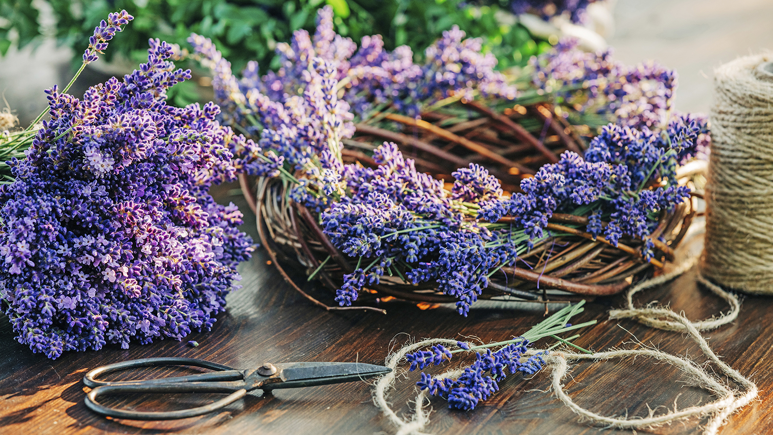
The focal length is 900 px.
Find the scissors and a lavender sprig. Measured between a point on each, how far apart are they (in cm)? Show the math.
Scissors: at (218, 383), depth ≈ 46.5 cm
Lavender sprig: at (493, 361), depth ≈ 48.1 cm
Difference in the image plane ≈ 14.4 cm
Depth difference = 48.1 − 46.5 = 1.6 cm
Total distance = √(difference in the image plane² + depth difference²) = √(14.4² + 1.6²) = 14.5 cm
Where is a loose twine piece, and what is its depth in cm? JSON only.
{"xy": [562, 369], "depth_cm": 49.0}
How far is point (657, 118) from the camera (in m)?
0.649
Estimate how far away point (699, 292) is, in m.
0.586
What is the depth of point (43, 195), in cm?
47.1
